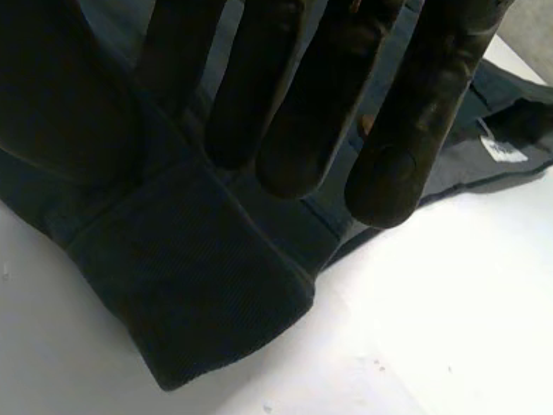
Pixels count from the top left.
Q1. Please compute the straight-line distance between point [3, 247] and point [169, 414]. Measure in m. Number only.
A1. 0.100

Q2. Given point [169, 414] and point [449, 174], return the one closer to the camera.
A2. point [169, 414]

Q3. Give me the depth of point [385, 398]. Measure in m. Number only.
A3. 0.282

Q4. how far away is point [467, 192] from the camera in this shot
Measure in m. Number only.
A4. 0.407

